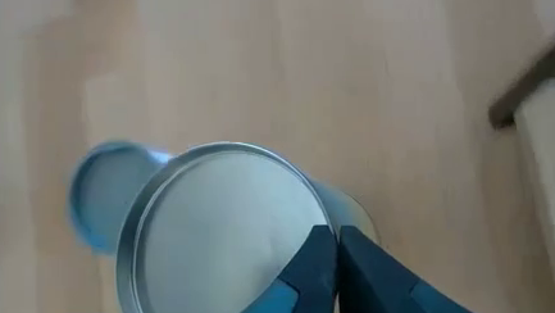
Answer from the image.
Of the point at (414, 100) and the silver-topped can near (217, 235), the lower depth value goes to the silver-topped can near (217, 235).
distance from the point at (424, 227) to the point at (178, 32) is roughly 19.4 cm
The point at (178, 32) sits 27.4 cm from the camera.
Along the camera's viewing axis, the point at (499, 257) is 20.9 cm out.
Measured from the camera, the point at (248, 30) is 26.2 cm away.
